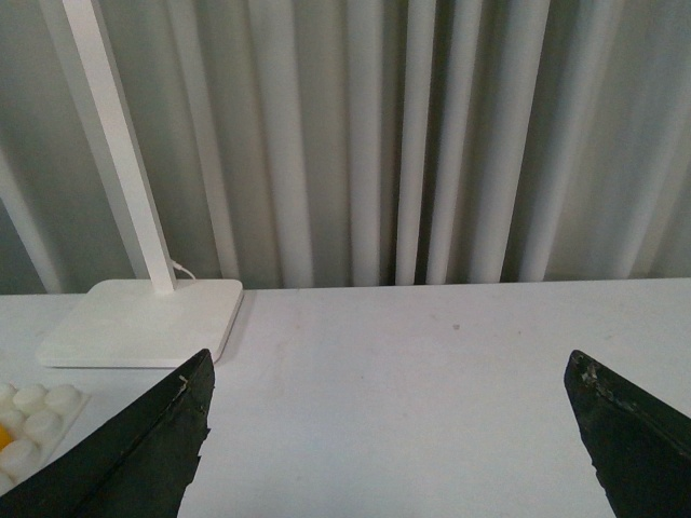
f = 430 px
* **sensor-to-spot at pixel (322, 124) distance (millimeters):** 548
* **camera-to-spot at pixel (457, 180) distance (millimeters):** 548
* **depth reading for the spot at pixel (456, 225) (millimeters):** 601
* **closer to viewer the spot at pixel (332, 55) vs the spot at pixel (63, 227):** spot at pixel (332, 55)
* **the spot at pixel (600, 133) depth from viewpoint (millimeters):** 550
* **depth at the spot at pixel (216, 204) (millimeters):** 580
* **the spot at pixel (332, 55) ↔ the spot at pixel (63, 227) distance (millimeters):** 457
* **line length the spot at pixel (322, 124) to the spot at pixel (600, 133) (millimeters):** 359
